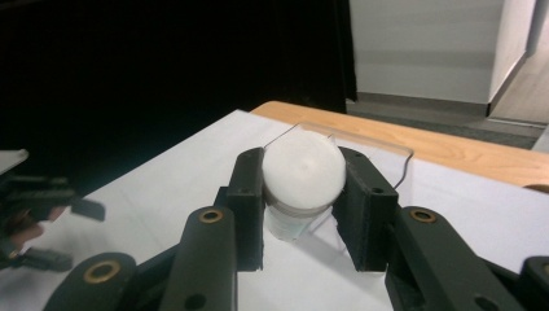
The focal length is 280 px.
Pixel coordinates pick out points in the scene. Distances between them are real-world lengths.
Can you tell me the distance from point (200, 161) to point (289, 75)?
868 mm

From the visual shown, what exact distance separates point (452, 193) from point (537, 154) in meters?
0.144

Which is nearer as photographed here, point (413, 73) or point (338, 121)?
point (338, 121)

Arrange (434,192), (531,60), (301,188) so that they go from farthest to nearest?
1. (531,60)
2. (434,192)
3. (301,188)

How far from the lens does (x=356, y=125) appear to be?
1.682 feet

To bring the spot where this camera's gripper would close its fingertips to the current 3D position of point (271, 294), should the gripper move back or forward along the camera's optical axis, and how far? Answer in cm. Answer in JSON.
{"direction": "forward", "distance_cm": 14.7}

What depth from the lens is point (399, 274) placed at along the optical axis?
72 mm

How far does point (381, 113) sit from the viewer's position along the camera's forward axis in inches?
75.11

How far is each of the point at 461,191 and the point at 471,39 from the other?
1.539 m

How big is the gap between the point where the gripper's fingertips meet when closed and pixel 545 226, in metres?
0.274

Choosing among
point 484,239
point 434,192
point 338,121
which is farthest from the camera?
point 338,121

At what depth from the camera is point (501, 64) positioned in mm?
1514

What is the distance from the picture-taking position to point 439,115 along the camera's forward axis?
5.594ft

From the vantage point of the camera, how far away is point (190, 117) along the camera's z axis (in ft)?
3.141

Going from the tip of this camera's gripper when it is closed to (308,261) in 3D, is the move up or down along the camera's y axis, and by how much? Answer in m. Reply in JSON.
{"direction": "down", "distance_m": 0.099}

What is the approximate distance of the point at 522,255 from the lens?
0.761ft

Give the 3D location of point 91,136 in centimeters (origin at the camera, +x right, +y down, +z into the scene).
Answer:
(-50.0, -5.0, 76.5)

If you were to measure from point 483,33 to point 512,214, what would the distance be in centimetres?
154.7

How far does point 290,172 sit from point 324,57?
1.165 m

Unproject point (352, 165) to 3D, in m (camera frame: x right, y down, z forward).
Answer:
(0.026, 0.003, 0.091)

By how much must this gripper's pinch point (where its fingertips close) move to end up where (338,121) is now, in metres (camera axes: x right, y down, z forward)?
(0.115, -0.072, 0.430)

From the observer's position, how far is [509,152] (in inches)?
14.08

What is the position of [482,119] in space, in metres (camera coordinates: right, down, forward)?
(1.177, -0.199, 1.578)

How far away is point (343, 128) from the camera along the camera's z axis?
51.2 centimetres

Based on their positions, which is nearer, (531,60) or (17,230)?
(17,230)

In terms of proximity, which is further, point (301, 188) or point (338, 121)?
point (338, 121)

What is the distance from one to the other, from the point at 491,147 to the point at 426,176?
4.94 inches
